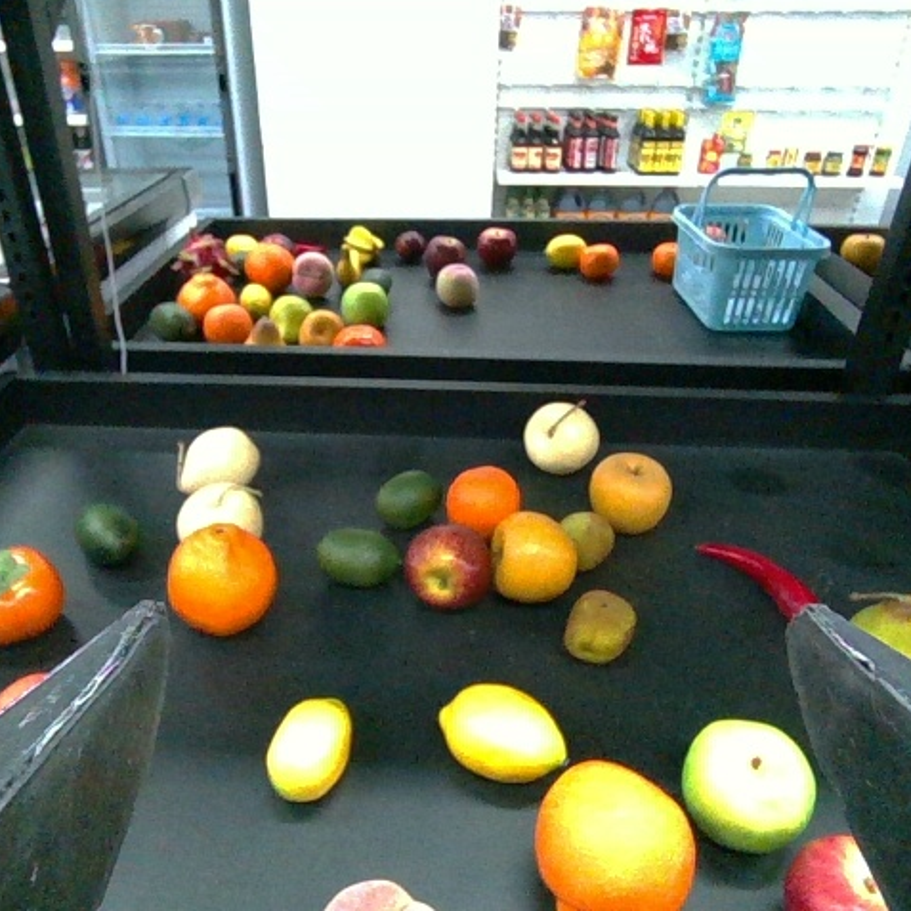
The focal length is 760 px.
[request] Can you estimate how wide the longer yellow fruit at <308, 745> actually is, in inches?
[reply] Best guess: 2.4 inches.
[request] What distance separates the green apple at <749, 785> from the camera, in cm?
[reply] Roughly 49.3 centimeters from the viewpoint.
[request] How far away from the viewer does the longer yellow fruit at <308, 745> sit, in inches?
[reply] The longer yellow fruit at <308, 745> sits about 21.3 inches away.
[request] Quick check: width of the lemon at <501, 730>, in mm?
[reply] About 75 millimeters across.
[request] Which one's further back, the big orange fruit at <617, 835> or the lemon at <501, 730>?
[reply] the lemon
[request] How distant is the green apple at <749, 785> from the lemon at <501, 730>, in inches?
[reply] 6.6 inches
